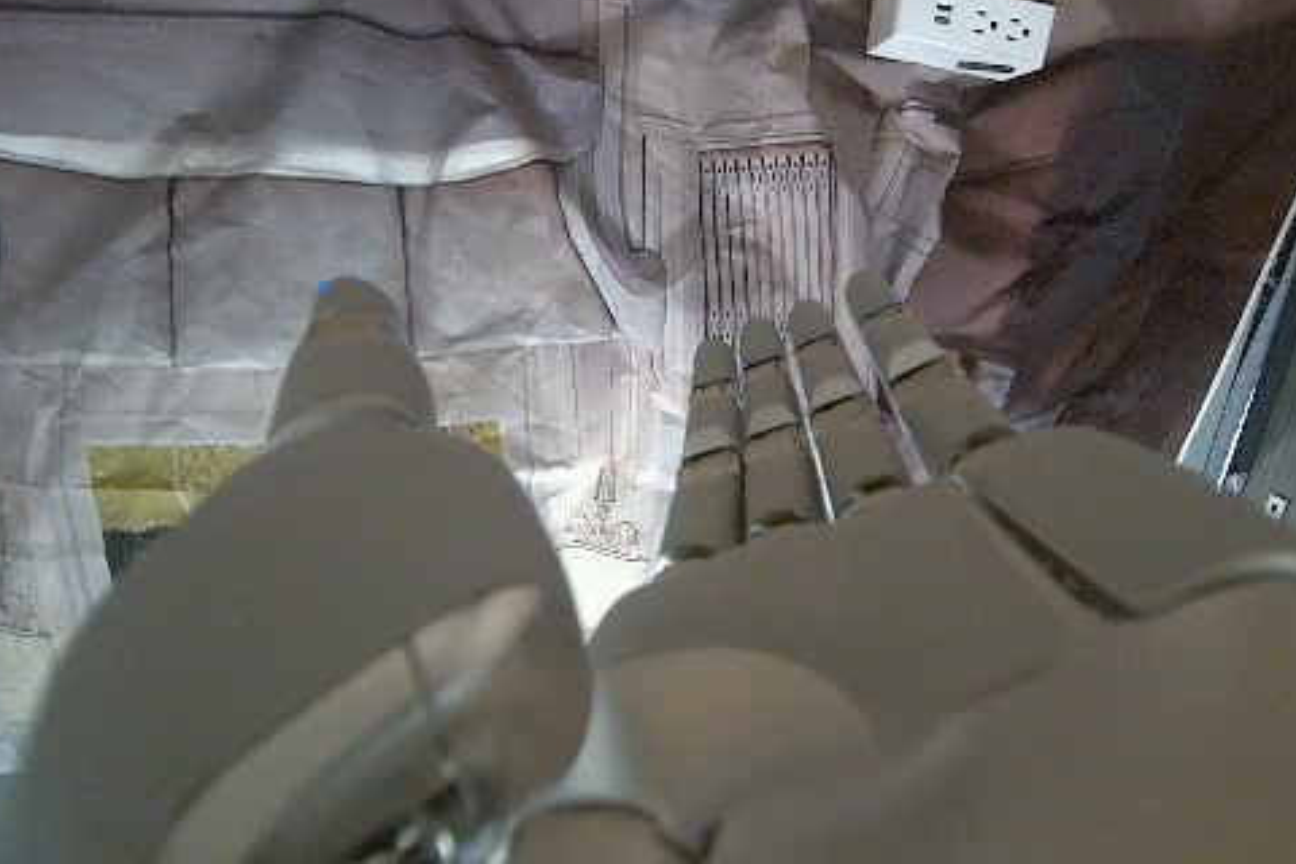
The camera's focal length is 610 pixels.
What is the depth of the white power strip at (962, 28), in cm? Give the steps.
True size ≈ 15.4 cm
Opposite edges: (869, 10), (1049, 45)
Size in pixels = √((1049 - 869)² + (45 - 10)²) = 183 px
Depth = focal length × true size / size in pixels = 610 × 15.4 / 183 = 51.3 cm
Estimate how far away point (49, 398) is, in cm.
51.7
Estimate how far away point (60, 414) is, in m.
0.516
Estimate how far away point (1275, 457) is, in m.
1.362
